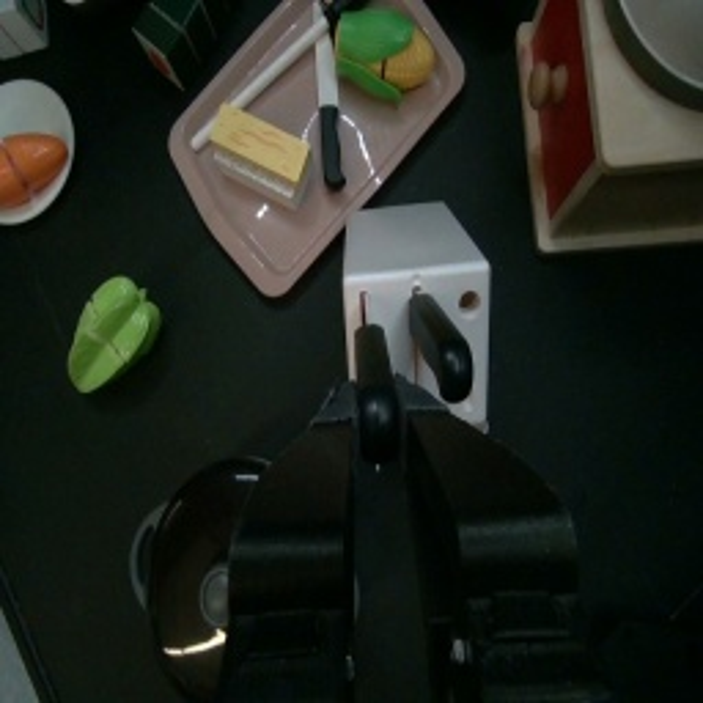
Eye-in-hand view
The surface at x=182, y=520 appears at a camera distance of 0.281 m.
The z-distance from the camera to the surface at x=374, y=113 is 0.353 m.
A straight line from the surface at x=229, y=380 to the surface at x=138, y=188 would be 0.156 m long.
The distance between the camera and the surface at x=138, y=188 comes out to 0.374 m.
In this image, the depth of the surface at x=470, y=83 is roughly 0.360 m.
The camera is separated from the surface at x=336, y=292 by 0.346 m.
